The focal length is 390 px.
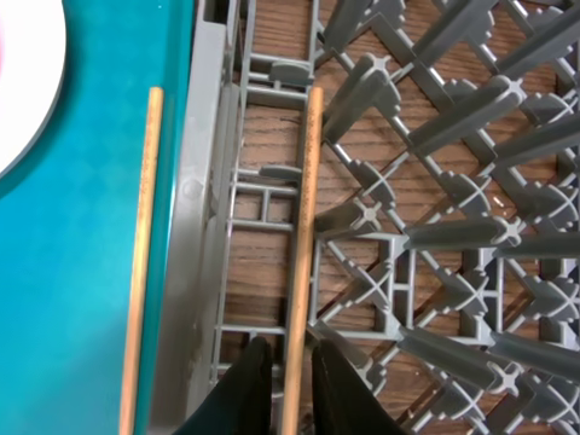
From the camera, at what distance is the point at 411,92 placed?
243 mm

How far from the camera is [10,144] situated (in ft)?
0.612

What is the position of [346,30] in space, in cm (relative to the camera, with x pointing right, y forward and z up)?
(3.0, 20.8, 10.0)

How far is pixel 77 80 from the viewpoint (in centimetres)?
21.0

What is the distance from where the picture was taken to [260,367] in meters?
0.078

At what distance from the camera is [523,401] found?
22.1 centimetres

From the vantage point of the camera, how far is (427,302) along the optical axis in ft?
0.749

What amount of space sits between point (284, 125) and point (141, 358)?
147mm

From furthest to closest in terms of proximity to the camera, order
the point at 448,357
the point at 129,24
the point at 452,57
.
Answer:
1. the point at 452,57
2. the point at 129,24
3. the point at 448,357

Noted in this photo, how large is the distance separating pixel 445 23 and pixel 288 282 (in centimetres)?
15.8

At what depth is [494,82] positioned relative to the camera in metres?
0.153

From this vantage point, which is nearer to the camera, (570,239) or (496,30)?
(570,239)

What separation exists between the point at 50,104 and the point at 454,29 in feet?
0.667

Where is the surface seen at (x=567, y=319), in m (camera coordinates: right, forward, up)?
(0.157, 0.220, -0.058)

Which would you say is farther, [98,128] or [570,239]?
[98,128]

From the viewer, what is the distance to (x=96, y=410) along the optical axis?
19.3cm

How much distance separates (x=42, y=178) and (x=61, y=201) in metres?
0.015
